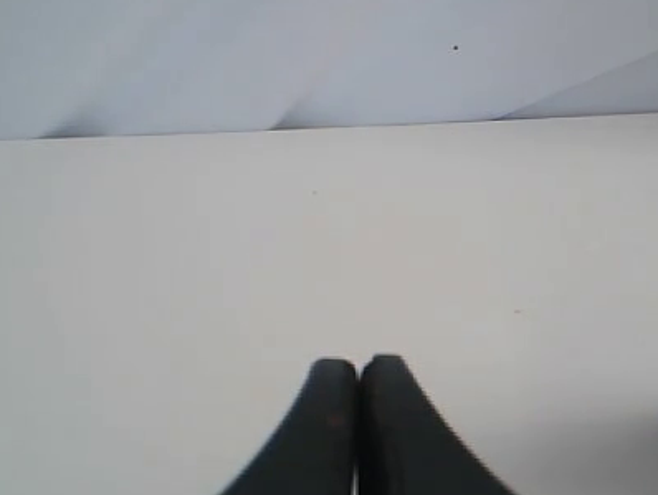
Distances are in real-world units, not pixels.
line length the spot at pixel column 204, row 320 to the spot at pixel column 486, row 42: 35.3 cm
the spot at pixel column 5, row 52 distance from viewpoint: 68.8 cm
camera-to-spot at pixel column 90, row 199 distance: 61.8 cm
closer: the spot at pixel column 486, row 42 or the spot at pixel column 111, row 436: the spot at pixel column 111, row 436
